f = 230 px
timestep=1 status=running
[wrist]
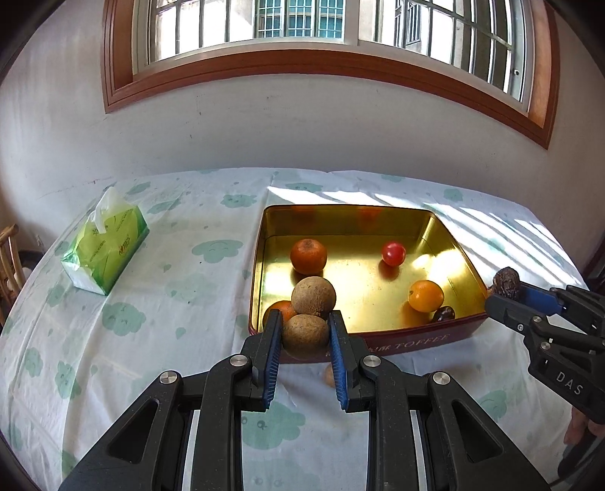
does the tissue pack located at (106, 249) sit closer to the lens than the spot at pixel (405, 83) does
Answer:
Yes
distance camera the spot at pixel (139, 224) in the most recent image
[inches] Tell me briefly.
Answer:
Roughly 11.5 inches from the viewpoint.
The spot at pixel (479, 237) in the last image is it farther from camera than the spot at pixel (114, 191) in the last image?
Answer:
Yes
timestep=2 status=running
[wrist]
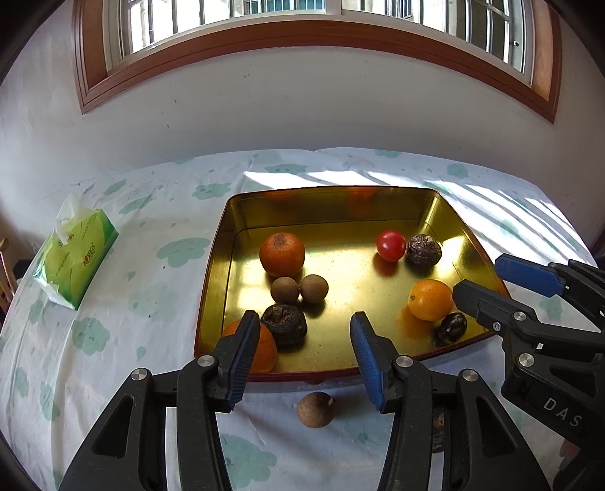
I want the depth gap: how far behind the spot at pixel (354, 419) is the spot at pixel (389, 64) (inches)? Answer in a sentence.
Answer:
My estimate is 10.2 inches.
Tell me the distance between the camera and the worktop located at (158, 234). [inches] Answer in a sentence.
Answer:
The camera is 10.5 inches from the worktop located at (158, 234).
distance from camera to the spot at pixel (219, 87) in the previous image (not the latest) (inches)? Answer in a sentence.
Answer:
The depth is 18.8 inches.
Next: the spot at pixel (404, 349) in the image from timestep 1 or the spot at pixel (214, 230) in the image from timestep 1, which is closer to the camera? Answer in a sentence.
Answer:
The closer one is the spot at pixel (404, 349) in the image from timestep 1.
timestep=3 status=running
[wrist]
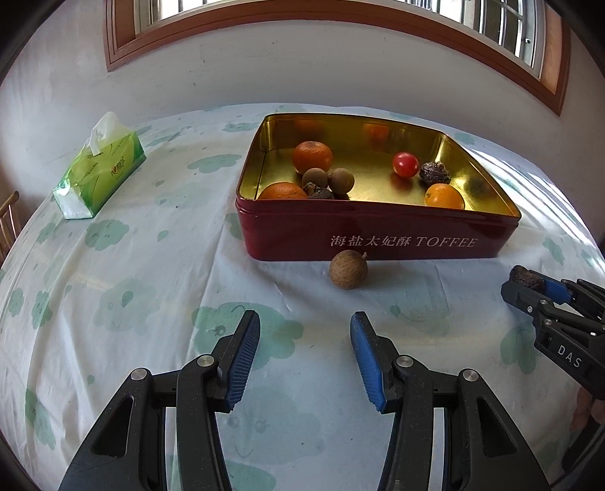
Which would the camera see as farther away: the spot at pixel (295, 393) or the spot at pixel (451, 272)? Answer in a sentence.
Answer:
The spot at pixel (451, 272) is the more distant one.
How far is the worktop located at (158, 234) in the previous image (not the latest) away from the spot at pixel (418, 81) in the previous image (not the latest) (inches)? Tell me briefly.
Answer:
Looks like 24.3 inches.
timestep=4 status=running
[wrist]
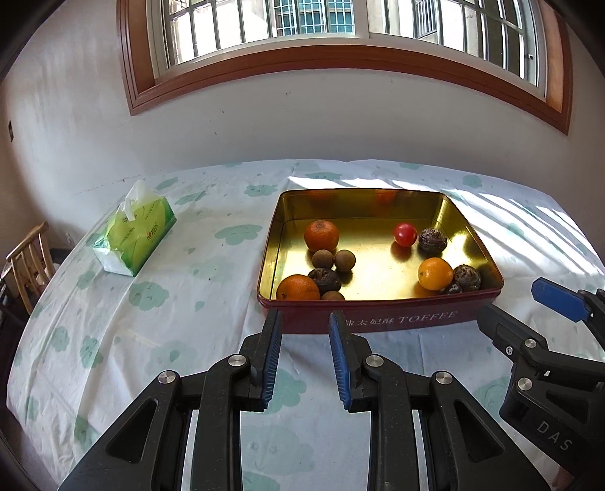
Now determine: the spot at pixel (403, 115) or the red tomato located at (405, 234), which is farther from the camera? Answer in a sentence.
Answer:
The farther one is the spot at pixel (403, 115).
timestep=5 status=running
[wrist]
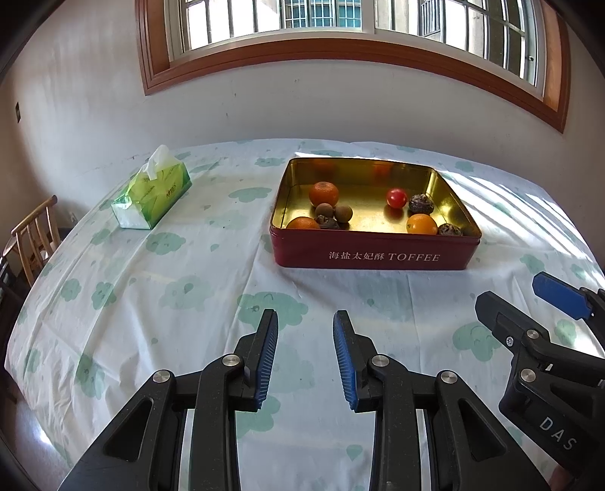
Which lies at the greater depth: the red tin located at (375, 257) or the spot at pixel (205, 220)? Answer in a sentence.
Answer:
It would be the spot at pixel (205, 220).
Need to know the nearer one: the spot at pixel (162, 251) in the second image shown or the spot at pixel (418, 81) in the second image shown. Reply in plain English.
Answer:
Closer: the spot at pixel (162, 251) in the second image shown
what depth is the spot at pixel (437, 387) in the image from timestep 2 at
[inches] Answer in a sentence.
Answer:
That's 2.4 inches.
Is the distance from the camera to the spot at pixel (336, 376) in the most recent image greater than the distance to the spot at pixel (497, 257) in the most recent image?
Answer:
No
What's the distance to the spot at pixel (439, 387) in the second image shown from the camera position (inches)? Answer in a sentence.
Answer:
The camera is 2.4 inches from the spot at pixel (439, 387) in the second image shown.
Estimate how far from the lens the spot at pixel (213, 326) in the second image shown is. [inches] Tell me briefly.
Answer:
Close to 6.1 inches.
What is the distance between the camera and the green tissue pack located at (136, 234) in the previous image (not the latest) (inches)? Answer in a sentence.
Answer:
The depth is 11.0 inches.
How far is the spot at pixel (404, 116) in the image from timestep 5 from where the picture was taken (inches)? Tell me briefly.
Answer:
21.8 inches from the camera.
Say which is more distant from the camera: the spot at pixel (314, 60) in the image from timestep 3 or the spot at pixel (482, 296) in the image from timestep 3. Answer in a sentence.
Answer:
The spot at pixel (314, 60) in the image from timestep 3 is more distant.
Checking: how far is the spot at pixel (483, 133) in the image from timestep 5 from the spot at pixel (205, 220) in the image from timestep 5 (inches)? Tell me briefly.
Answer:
approx 31.7 inches
